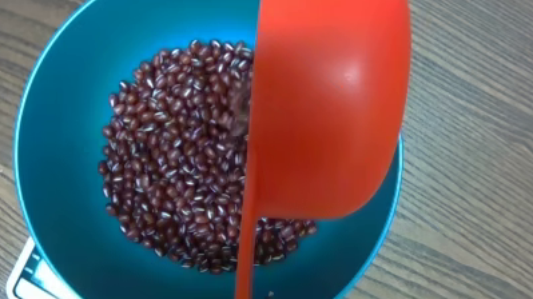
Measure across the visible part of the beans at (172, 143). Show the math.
Physical span ≈ 11.4 cm
Opposite edges: (164, 257), (180, 48)
Span in pixels = √((180 - 164)² + (257 - 48)²) = 210 px
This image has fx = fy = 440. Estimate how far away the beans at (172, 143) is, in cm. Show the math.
Depth = focal length · physical span / span in pixels = 440 · 11.4 / 210 = 23.9 cm
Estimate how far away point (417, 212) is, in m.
0.284
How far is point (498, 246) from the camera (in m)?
0.284
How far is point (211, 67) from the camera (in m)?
0.231
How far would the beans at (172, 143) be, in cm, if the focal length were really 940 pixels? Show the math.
Depth = focal length · physical span / span in pixels = 940 · 11.4 / 210 = 51.0 cm
